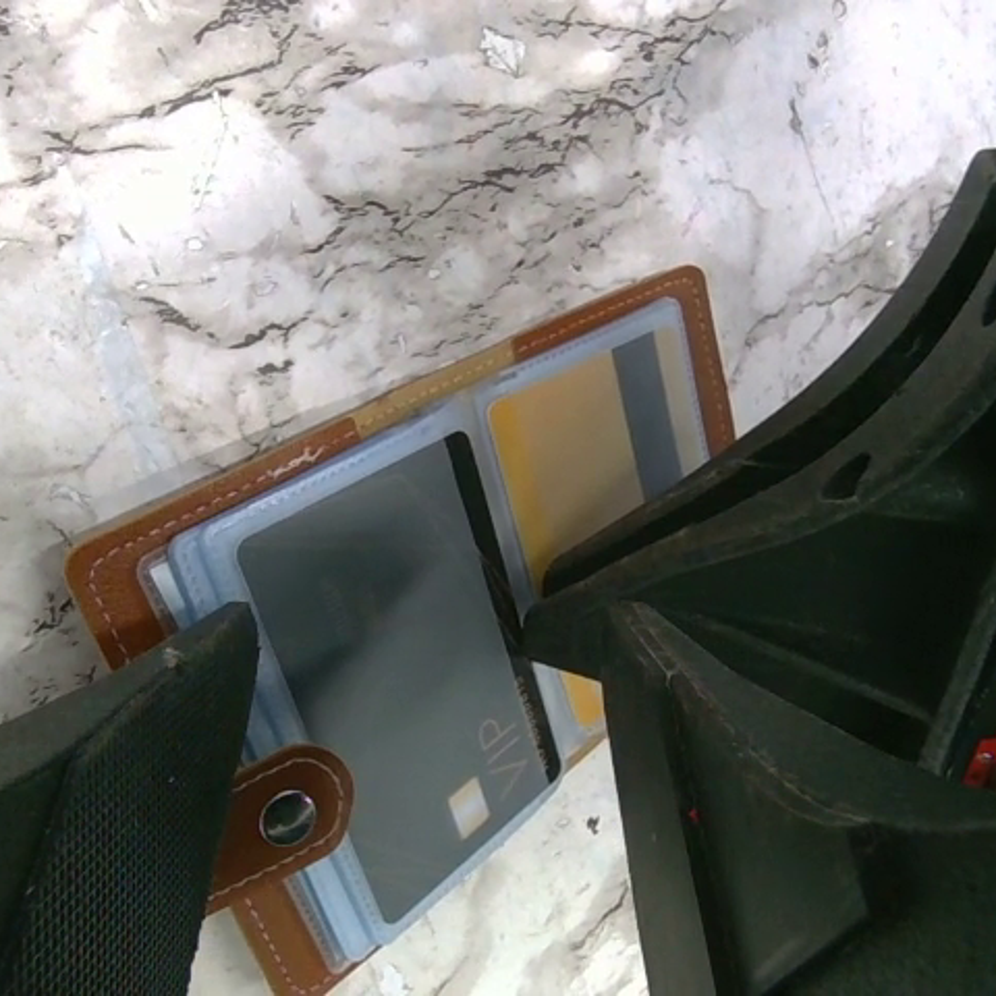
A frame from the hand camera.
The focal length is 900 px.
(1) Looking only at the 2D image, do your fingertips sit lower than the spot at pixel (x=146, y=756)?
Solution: No.
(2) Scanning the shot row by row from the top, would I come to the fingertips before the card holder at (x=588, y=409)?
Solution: No.
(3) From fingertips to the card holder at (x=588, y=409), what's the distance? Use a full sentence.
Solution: The separation between the fingertips and the card holder at (x=588, y=409) measures 75 mm.
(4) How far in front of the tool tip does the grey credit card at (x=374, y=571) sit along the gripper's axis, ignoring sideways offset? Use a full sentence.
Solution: The grey credit card at (x=374, y=571) lies ahead of the gripper tips, along the gripper axis, by 20 mm.
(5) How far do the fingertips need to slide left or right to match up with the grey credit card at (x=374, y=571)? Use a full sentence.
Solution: I need to move sideways to line up with the grey credit card at (x=374, y=571), and the move is 11 mm left.
